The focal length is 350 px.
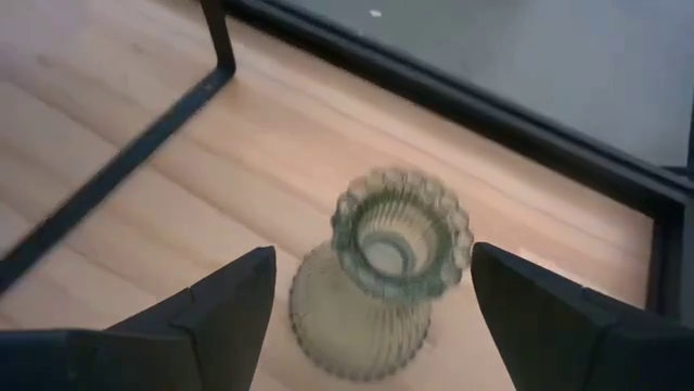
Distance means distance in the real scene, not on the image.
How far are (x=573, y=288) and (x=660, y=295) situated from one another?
16.5 centimetres

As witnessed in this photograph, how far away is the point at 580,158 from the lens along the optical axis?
0.707 feet

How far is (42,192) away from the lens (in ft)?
0.61

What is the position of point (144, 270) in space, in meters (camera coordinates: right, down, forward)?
(-0.098, 0.036, 0.172)

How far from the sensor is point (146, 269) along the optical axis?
0.566ft

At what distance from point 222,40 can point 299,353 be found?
0.633 feet

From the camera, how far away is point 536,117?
22.3 centimetres

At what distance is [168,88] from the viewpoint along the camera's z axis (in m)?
0.23

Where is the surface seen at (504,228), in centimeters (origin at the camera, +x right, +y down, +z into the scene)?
(9.4, 1.8, 20.3)

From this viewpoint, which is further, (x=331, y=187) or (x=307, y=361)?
(x=331, y=187)

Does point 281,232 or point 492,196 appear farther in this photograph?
point 492,196

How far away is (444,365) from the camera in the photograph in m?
0.16

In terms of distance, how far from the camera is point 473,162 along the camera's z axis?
22.6 centimetres

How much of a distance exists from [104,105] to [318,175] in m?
0.14

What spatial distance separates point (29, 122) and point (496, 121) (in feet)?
0.94

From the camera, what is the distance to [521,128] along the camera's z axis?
22.1 cm

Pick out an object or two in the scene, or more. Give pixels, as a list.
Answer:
- olive-green glass holder (382, 276)

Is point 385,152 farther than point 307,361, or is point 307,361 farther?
point 385,152
